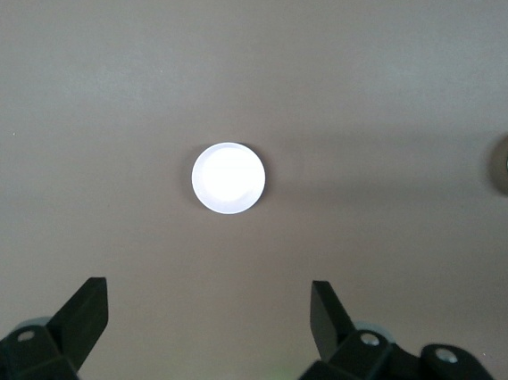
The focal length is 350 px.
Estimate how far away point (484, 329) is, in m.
0.64
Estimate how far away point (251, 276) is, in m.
0.64
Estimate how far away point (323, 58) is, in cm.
56.8
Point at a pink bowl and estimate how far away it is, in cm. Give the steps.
Position in the image: (229, 177)
Opposite edges: (191, 178), (265, 178)
Span in the image = 265 − 191 = 74 px
Real span ≈ 12.6 cm
Distance = focal length × real span / span in the image = 350 × 12.6 / 74 = 59.6 cm
